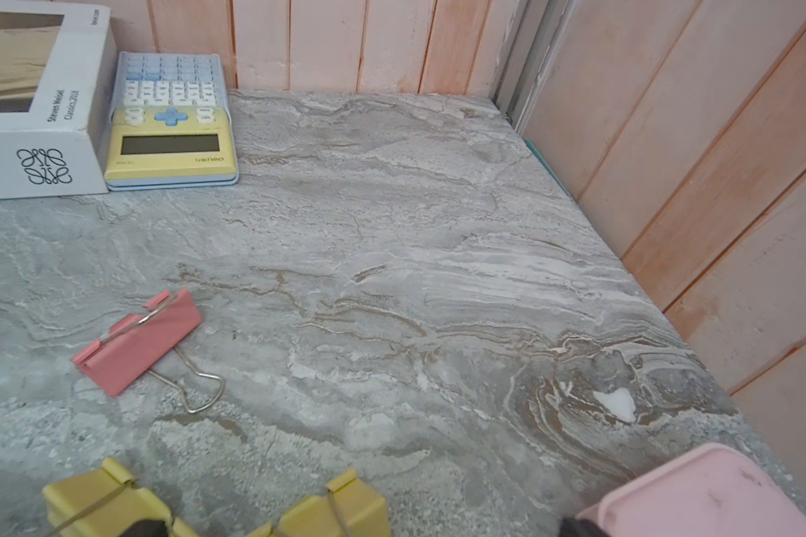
is the pink clip more than 4 cm across
a. No
b. Yes
a.
Is the pink clip farther from the camera or closer to it than the calculator?
a. farther
b. closer
b.
In the image, to move the calculator to the pink clip, is the direction down or up?
a. down
b. up
a.
Which direction must the pink clip be moved, horizontally, to be centred in the photograph?
a. right
b. left
a.
Does the calculator need moving right or left to be centred horizontally in the frame?
a. right
b. left
a.
